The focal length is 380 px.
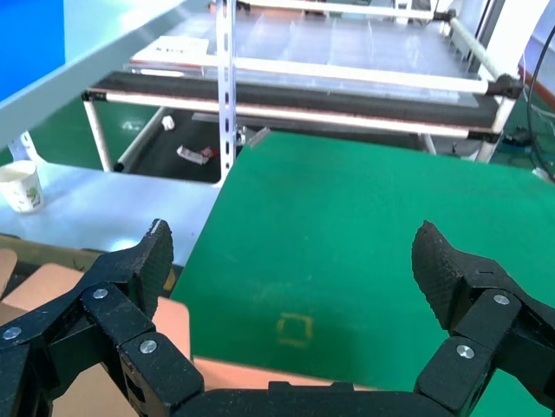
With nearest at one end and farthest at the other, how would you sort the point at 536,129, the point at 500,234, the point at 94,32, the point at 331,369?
1. the point at 94,32
2. the point at 331,369
3. the point at 500,234
4. the point at 536,129

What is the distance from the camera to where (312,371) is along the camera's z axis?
0.366 metres

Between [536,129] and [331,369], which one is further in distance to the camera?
[536,129]

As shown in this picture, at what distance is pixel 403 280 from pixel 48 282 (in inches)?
15.28

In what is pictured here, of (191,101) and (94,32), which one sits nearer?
(94,32)

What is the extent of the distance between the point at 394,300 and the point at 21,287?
0.384 metres

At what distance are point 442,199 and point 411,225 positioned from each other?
0.099 meters

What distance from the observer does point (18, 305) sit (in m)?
0.316

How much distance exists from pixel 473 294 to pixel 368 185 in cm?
51.9

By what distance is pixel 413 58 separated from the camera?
1110mm

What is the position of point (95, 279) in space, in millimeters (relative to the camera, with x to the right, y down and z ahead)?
(-56, 22, 116)

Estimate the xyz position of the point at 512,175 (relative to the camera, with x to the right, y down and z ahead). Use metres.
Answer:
(0.425, -0.059, 0.681)

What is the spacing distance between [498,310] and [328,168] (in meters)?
0.565

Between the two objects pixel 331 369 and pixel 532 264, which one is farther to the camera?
pixel 532 264

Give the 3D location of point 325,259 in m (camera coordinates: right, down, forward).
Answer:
(0.062, 0.066, 0.489)

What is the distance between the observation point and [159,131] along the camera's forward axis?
153.4cm

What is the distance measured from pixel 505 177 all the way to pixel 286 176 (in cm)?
39.2

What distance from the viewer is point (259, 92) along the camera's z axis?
952 millimetres

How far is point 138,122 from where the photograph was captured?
2.080 m

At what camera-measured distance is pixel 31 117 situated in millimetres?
211

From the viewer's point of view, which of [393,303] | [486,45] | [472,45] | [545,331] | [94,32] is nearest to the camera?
[545,331]

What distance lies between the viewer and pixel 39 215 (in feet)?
2.288

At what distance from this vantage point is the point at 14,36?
0.588 ft
